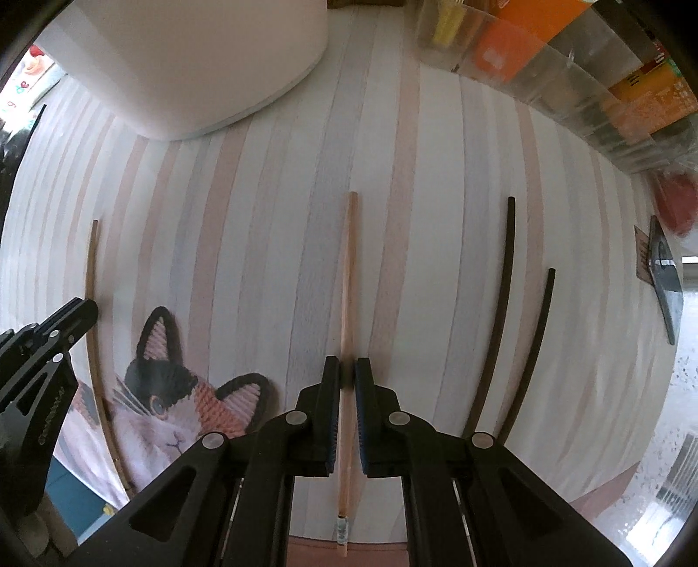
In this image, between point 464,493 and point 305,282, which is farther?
point 305,282

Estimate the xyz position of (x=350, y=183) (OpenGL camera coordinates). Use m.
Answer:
(0.001, 0.054, -0.120)

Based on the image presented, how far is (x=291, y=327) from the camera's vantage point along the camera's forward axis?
123 millimetres

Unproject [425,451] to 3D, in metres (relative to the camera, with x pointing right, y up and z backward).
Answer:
(0.020, -0.041, -0.061)

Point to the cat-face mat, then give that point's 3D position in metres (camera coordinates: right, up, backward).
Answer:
[175, 401], at (-0.101, -0.061, -0.122)

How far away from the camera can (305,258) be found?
121mm

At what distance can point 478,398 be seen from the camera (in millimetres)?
127

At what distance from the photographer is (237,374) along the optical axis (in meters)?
0.123

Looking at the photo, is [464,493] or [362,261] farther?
[362,261]

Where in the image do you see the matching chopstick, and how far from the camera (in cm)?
(347, 279), 12.2 cm

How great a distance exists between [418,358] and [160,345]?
0.457 ft

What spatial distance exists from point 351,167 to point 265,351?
0.099 m

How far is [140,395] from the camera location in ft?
0.399

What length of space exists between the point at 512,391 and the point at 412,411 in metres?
0.063

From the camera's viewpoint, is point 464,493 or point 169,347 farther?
point 169,347

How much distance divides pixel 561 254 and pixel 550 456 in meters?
0.148

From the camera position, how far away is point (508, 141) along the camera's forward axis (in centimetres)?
12.1

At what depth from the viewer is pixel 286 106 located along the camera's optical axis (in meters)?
0.117

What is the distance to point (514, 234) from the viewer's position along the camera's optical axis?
124 mm
